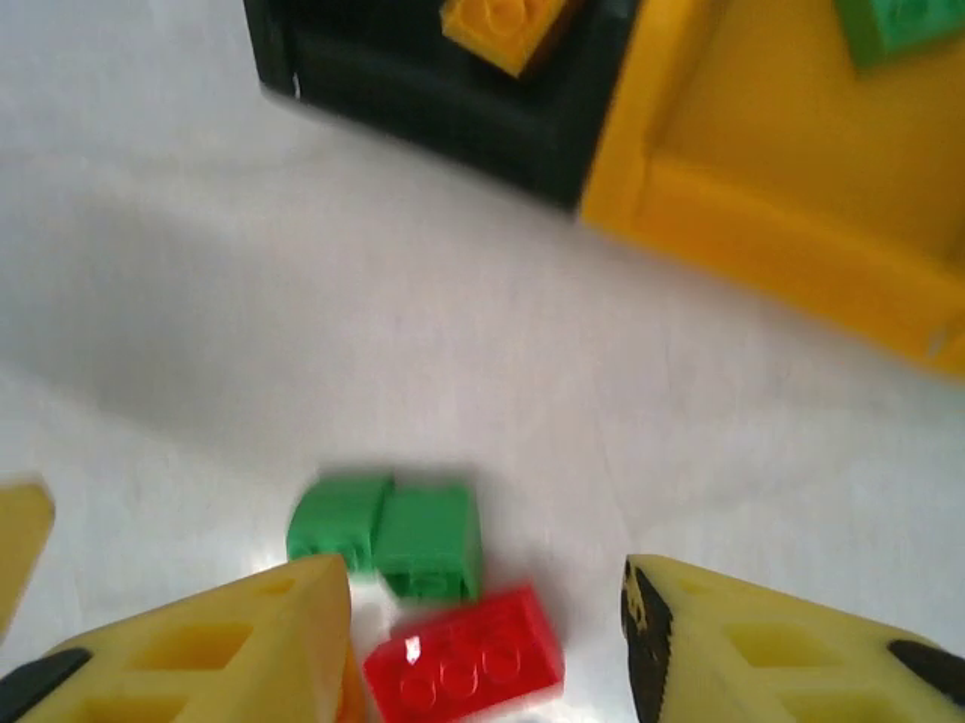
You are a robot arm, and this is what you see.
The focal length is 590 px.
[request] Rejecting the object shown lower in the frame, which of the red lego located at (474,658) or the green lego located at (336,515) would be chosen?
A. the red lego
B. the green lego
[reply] B
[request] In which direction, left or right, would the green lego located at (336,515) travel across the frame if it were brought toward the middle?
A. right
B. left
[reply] A
